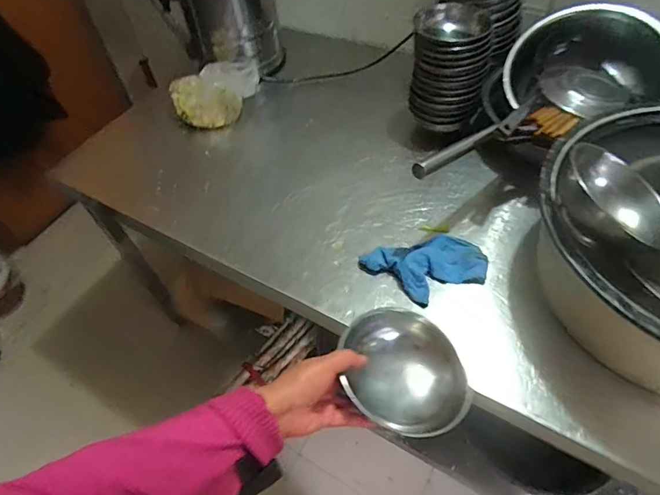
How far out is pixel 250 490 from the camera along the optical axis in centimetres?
45.6

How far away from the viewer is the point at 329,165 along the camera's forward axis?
0.99 meters

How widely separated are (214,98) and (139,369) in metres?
1.30

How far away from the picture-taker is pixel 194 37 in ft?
3.83

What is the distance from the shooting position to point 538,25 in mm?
863

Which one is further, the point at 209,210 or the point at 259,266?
the point at 209,210

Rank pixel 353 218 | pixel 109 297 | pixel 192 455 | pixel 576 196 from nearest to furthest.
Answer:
pixel 192 455 < pixel 576 196 < pixel 353 218 < pixel 109 297

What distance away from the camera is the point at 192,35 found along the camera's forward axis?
1.16 metres

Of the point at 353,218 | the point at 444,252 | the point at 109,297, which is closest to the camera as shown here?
the point at 444,252

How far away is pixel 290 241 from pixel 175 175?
345 mm

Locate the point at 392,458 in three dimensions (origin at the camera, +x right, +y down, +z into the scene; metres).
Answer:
(0.187, 0.631, 1.317)

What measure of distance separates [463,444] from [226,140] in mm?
939

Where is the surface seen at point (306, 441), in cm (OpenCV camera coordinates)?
(-7.2, 59.8, 135.1)

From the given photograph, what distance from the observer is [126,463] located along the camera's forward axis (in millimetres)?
368

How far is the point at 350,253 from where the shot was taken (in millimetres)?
815

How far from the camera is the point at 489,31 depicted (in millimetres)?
823

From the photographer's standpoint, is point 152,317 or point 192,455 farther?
point 152,317

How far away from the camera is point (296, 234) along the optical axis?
868mm

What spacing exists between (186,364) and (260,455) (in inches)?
59.56

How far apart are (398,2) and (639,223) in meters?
0.91

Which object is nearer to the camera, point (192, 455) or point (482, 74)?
point (192, 455)

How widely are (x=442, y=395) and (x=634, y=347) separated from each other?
13.76 inches

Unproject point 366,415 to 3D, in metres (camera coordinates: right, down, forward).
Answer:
(0.043, 0.200, 0.525)
